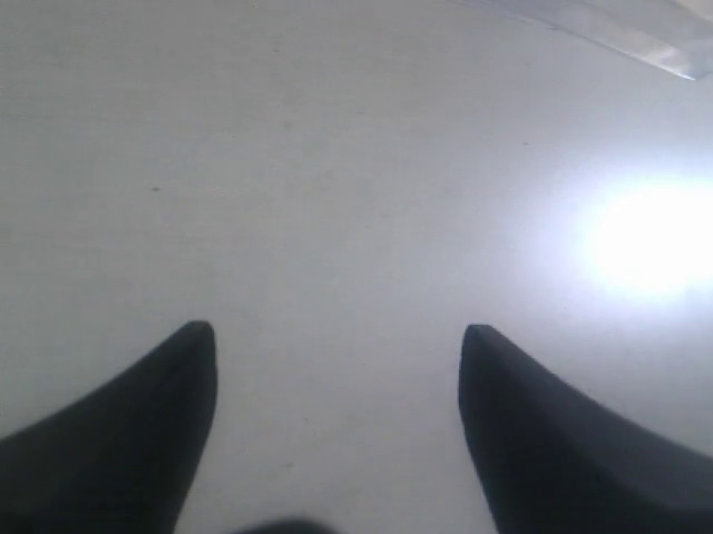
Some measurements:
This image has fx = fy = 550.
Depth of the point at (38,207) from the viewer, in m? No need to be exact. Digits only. 0.17
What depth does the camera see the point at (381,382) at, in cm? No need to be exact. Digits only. 24
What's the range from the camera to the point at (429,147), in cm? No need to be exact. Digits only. 29
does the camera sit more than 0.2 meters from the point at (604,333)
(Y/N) Y
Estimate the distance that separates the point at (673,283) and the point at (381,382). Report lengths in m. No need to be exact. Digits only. 0.30
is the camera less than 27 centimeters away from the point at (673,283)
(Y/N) N
